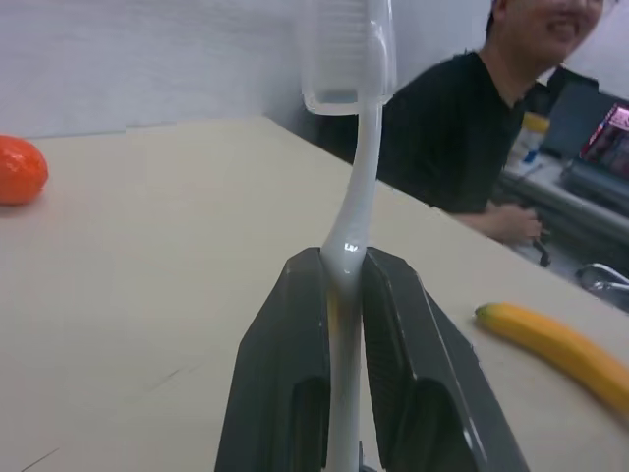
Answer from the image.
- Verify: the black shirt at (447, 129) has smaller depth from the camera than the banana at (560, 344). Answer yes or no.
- No.
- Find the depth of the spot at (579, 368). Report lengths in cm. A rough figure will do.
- It's 37 centimetres away.
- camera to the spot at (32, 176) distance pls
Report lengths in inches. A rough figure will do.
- Maybe 15 inches.
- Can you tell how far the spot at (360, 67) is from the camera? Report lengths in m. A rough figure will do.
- Roughly 0.11 metres from the viewpoint.
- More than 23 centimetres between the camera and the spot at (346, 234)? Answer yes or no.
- No.
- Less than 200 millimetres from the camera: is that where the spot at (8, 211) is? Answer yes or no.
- No.
